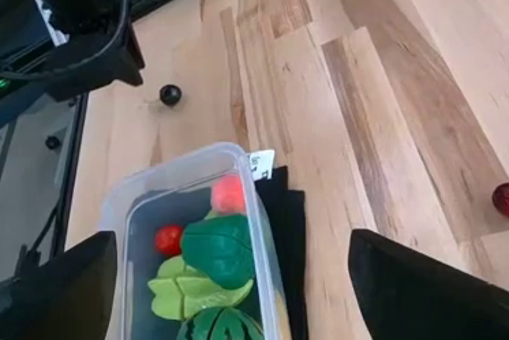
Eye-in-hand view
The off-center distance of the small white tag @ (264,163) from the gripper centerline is 46 mm to the right.
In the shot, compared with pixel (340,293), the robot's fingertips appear higher.
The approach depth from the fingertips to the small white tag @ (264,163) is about 270 mm.
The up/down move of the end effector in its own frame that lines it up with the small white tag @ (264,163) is 72 mm down.
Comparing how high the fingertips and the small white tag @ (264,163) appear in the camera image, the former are lower.
